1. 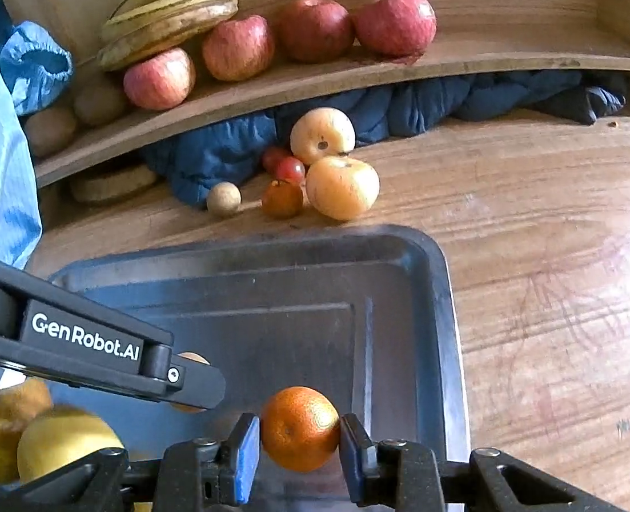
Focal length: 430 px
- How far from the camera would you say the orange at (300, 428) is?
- 13.0 centimetres.
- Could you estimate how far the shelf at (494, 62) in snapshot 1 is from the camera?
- 31.5 centimetres.
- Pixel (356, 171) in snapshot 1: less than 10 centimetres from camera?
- No.
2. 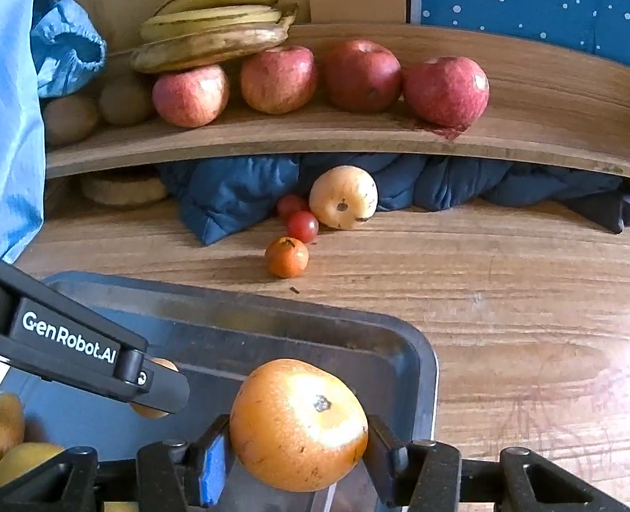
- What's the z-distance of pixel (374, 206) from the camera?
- 32.5 centimetres.
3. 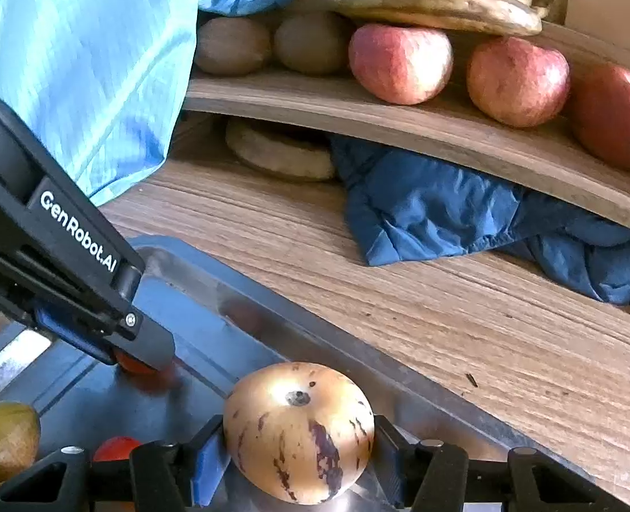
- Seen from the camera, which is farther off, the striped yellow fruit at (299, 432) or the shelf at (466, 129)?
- The shelf.
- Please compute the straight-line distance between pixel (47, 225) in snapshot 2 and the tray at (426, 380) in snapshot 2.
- 38.1 centimetres.
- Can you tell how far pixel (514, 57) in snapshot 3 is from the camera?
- 20.9 centimetres.
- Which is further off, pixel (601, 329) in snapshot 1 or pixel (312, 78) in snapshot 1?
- Pixel (312, 78) in snapshot 1.
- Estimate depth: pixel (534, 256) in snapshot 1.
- 23.9 centimetres.
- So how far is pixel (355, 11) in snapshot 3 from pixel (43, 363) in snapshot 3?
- 27.2 centimetres.
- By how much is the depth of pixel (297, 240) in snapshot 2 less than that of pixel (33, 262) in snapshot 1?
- 5.4 centimetres.
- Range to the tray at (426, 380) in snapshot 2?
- 21.7 centimetres.
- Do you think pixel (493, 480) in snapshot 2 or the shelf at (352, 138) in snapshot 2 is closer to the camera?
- Pixel (493, 480) in snapshot 2.
